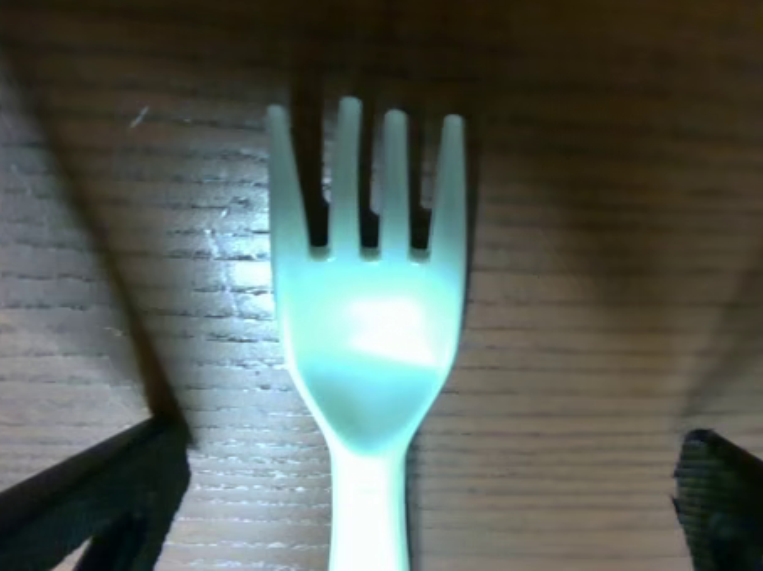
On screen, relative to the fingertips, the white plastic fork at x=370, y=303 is higher.
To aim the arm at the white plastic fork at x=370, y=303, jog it 0.7 cm to the left and 3.6 cm up.
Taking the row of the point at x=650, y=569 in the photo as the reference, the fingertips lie above it.
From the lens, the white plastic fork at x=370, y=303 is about 7.3 cm away.
